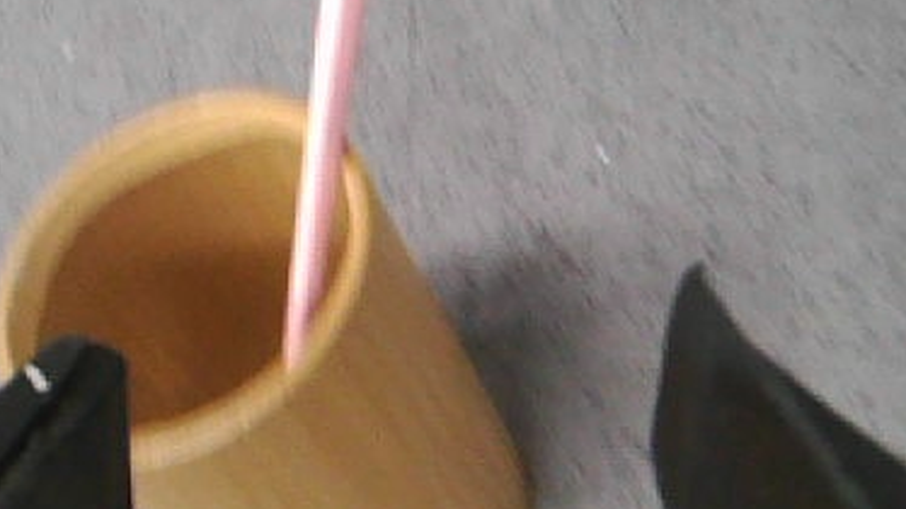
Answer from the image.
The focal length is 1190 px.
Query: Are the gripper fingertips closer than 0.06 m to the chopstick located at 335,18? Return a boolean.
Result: False
